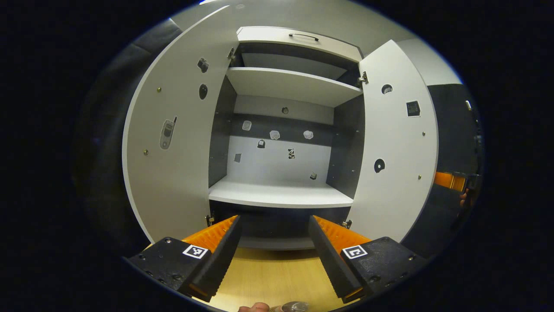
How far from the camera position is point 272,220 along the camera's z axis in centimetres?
53.5

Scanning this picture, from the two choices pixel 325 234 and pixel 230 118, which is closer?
pixel 325 234

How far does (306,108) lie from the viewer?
2.011 feet

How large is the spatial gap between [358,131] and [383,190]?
25.4 centimetres

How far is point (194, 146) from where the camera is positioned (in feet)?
0.857

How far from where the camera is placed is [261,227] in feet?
1.556

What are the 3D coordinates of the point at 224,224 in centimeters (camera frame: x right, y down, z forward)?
(-5.2, 7.6, 11.7)

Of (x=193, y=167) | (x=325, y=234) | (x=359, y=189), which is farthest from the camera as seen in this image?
(x=359, y=189)

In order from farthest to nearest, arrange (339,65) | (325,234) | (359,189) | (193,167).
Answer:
(339,65), (359,189), (193,167), (325,234)

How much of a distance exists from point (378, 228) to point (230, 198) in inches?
15.65

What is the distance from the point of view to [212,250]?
2.78 inches

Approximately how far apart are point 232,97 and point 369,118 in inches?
20.93

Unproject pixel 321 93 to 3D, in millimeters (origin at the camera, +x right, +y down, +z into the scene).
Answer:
(182, -296, 486)

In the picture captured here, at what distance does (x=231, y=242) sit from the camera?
0.096 metres

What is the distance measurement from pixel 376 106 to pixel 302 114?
0.359 m

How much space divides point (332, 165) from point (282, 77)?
469 millimetres

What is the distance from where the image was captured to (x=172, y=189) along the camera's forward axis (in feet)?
0.593

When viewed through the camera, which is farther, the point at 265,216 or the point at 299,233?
the point at 265,216

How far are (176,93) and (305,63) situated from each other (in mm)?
559

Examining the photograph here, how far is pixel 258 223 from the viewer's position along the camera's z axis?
0.497 metres

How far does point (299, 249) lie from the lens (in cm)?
35.4

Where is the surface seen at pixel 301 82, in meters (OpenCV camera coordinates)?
(0.087, -0.302, 0.413)

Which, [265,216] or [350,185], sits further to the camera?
[265,216]
